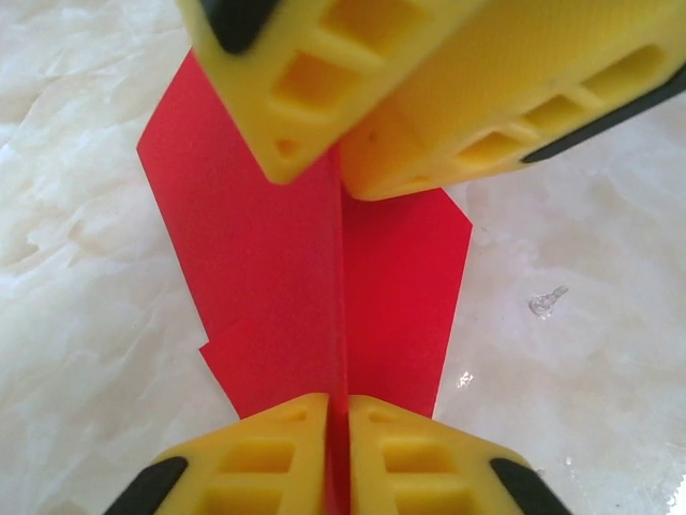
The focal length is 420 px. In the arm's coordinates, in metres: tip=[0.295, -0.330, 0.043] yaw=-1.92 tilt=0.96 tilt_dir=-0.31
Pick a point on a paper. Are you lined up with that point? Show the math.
Paper: at (268, 268)
Going straight down, the gripper lands at: (344, 431)
Error right in the image ≈ -0.023 m
Error up in the image ≈ 0.045 m
Image right, in the arm's axes = (cos(yaw), sin(yaw)) = (cos(-1.92), sin(-1.92)) = (-0.342, -0.940)
Image up, in the arm's axes = (-sin(yaw), cos(yaw)) = (0.940, -0.342)
Move = error right × image right + error up × image up = -0.023 × (-0.342, -0.940) + 0.045 × (0.940, -0.342) = (0.050, 0.006) m
New position = tip + move = (0.295, -0.330) + (0.050, 0.006) = (0.345, -0.324) m
Length of the move = √(0.050² + 0.006²) = 0.050 m
Lined up (within 0.02 m)? 0.050 ≥ 0.02, so no
